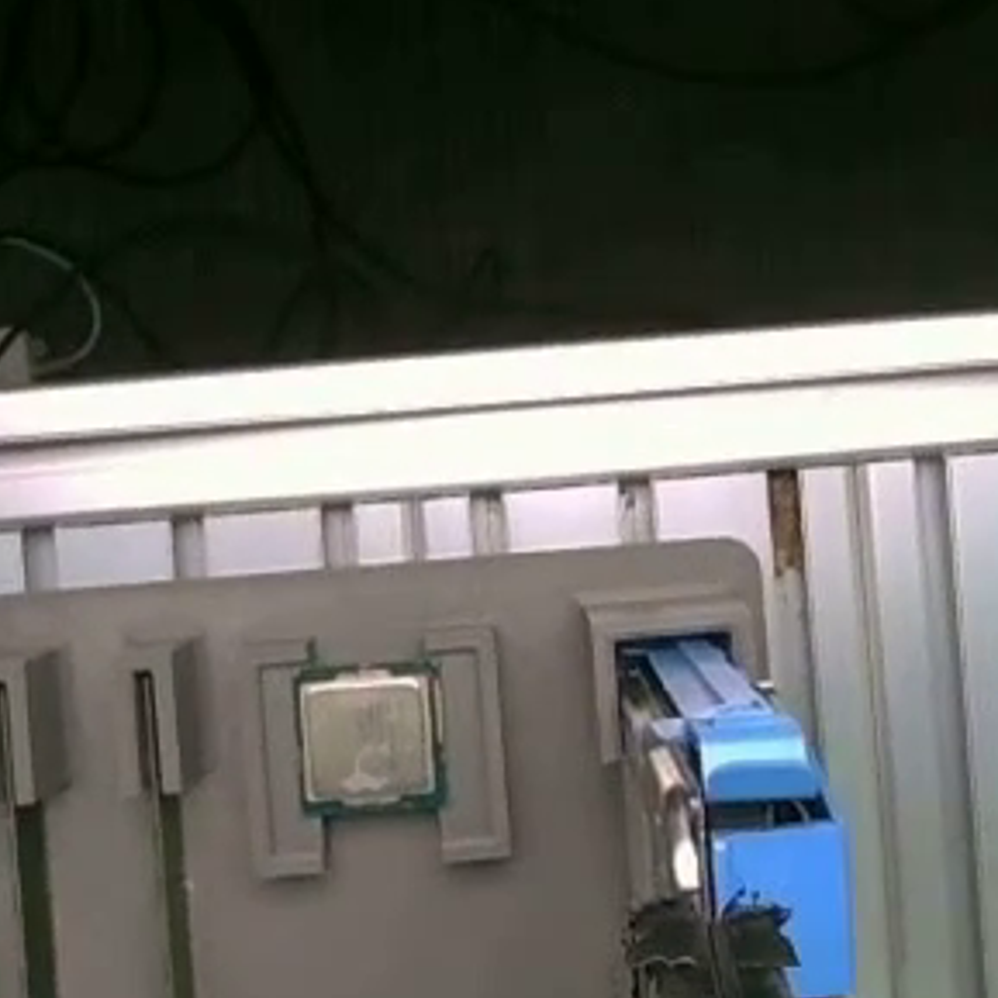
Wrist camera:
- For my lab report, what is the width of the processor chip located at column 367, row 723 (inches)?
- 1.4 in
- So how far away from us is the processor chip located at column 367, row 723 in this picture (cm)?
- 34.2 cm
